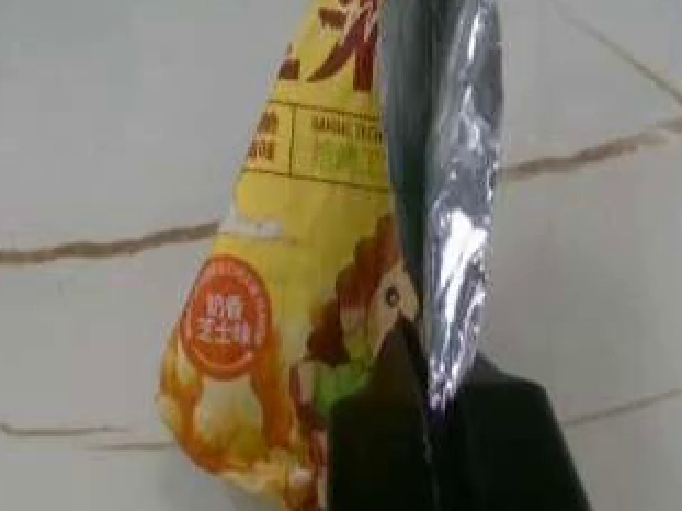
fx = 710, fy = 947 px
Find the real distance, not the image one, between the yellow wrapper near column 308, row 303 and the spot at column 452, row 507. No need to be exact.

about 5 cm

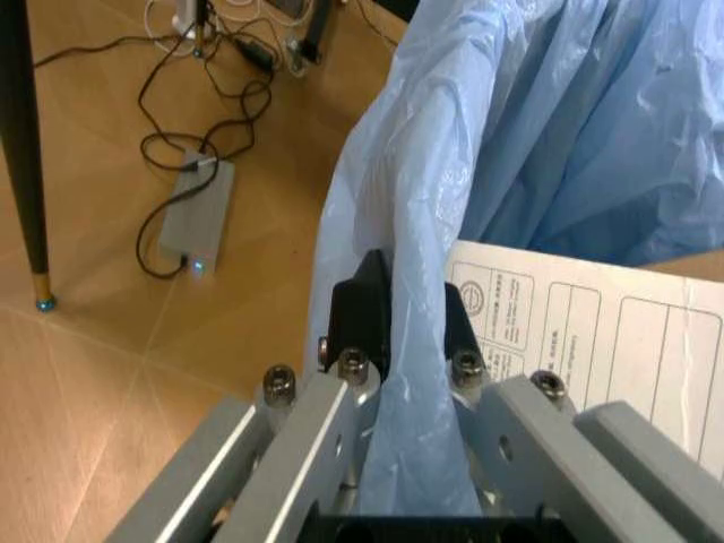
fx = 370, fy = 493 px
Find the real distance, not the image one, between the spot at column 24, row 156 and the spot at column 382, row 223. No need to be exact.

about 67 cm

